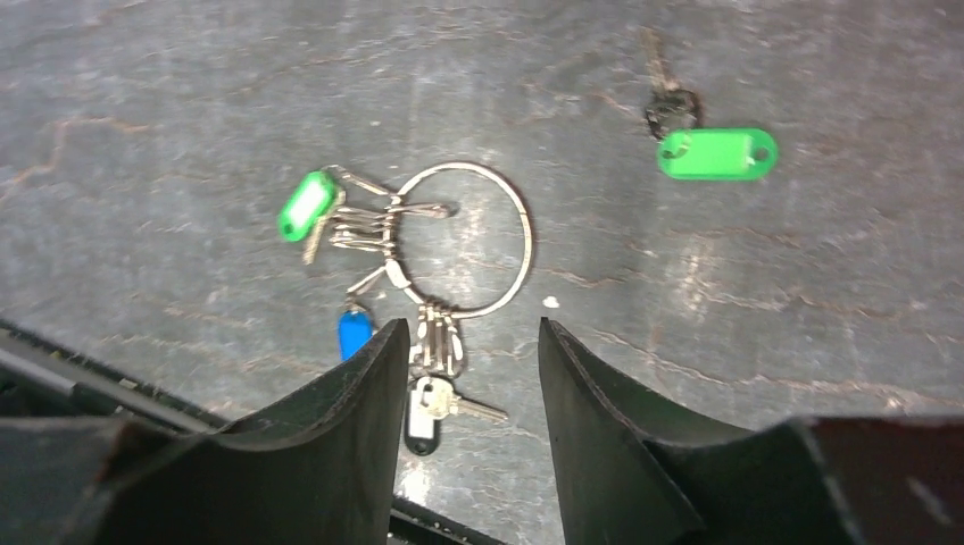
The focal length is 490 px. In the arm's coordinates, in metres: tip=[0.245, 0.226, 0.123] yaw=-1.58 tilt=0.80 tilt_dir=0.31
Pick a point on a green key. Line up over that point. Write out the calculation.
Green key: at (313, 199)
Spot straight below the gripper: (543, 279)
Gap right in the image ≈ -0.132 m
Gap up in the image ≈ 0.044 m
Image right, in the arm's axes = (cos(yaw), sin(yaw)) = (cos(-1.58), sin(-1.58)) = (-0.009, -1.000)
Image up, in the arm's axes = (-sin(yaw), cos(yaw)) = (1.000, -0.009)
Move = gap right × image right + gap up × image up = -0.132 × (-0.009, -1.000) + 0.044 × (1.000, -0.009) = (0.045, 0.132) m
New position = tip + move = (0.245, 0.226) + (0.045, 0.132) = (0.290, 0.358) m
Distance to move = √(0.045² + 0.132²) = 0.139 m
Lined up to begin with (within 0.02 m)? 0.139 ≥ 0.02, so no
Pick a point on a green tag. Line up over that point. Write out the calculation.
Green tag: at (704, 153)
Spot straight below the gripper: (543, 279)
Gap right in the image ≈ 0.074 m
Gap up in the image ≈ 0.061 m
Image right, in the arm's axes = (cos(yaw), sin(yaw)) = (cos(-1.58), sin(-1.58)) = (-0.009, -1.000)
Image up, in the arm's axes = (-sin(yaw), cos(yaw)) = (1.000, -0.009)
Move = gap right × image right + gap up × image up = 0.074 × (-0.009, -1.000) + 0.061 × (1.000, -0.009) = (0.060, -0.075) m
New position = tip + move = (0.245, 0.226) + (0.060, -0.075) = (0.305, 0.151) m
Distance to move = √(0.060² + (-0.075)²) = 0.096 m
Lined up to begin with (within 0.02 m)? 0.096 ≥ 0.02, so no
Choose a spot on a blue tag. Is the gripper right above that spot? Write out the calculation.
Blue tag: at (356, 328)
Spot straight below the gripper: (543, 279)
Gap right in the image ≈ -0.111 m
Gap up in the image ≈ -0.032 m
Image right, in the arm's axes = (cos(yaw), sin(yaw)) = (cos(-1.58), sin(-1.58)) = (-0.009, -1.000)
Image up, in the arm's axes = (-sin(yaw), cos(yaw)) = (1.000, -0.009)
Move = gap right × image right + gap up × image up = -0.111 × (-0.009, -1.000) + (-0.032) × (1.000, -0.009) = (-0.031, 0.111) m
New position = tip + move = (0.245, 0.226) + (-0.031, 0.111) = (0.214, 0.337) m
Distance to move = √((-0.031)² + 0.111²) = 0.115 m
Lined up (within 0.02 m)? 0.115 ≥ 0.02, so no
